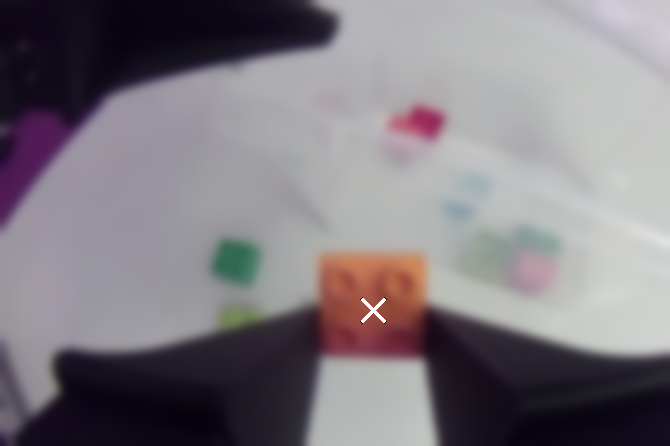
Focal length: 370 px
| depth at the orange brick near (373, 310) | 10.1 cm. |
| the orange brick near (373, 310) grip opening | 3.0 cm. |
